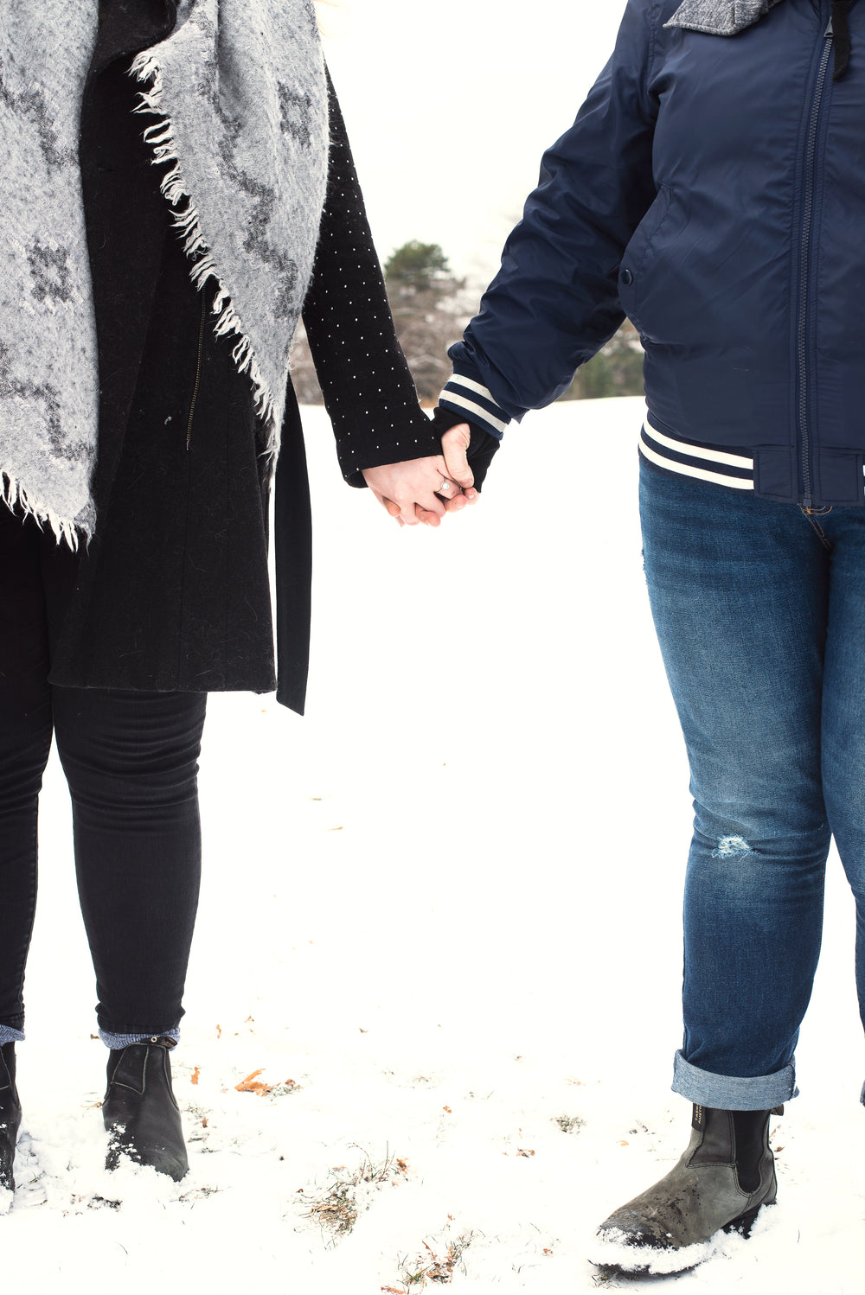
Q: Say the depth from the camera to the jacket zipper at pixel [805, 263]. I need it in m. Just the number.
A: 1.66
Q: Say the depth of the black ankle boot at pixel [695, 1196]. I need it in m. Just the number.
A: 1.91
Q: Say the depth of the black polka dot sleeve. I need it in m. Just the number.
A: 2.03
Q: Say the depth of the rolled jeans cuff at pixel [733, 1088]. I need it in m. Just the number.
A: 1.90
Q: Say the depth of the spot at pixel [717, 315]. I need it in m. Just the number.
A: 1.72
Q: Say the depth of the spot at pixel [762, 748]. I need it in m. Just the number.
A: 1.84
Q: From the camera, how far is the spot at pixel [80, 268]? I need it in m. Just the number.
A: 1.77
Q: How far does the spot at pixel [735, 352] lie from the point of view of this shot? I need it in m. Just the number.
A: 1.71
